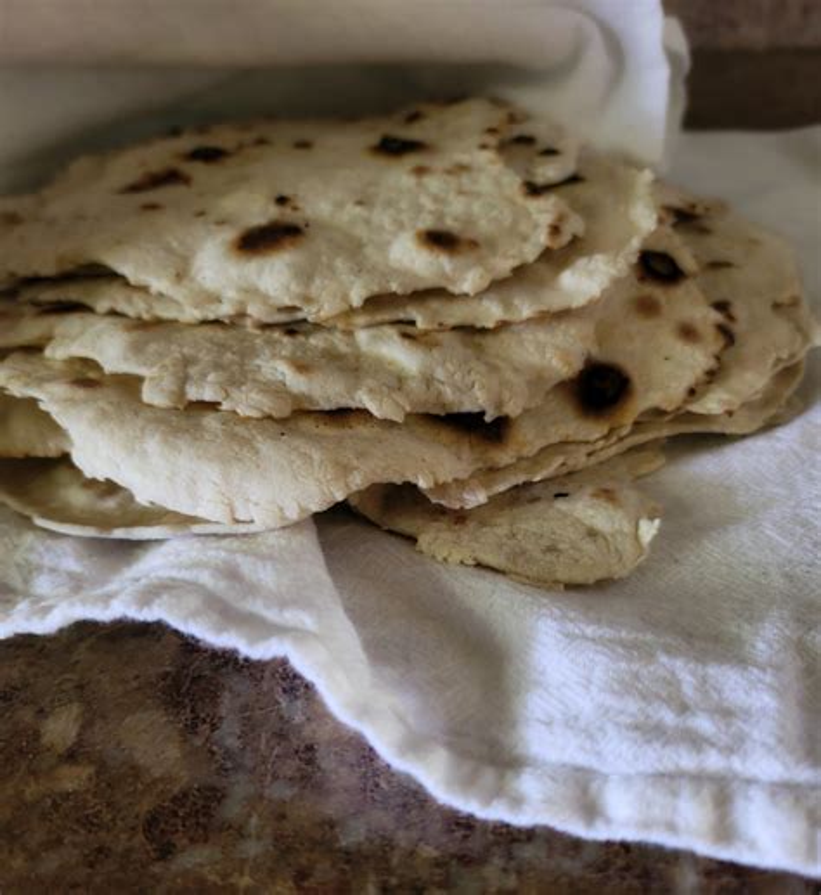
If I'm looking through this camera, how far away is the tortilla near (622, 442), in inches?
21.0 inches

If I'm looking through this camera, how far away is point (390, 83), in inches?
26.3 inches

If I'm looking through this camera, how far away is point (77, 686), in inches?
19.2 inches

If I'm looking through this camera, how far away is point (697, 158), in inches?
29.7 inches

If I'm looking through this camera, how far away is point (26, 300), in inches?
21.4 inches

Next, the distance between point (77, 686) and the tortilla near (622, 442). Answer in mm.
175 millimetres

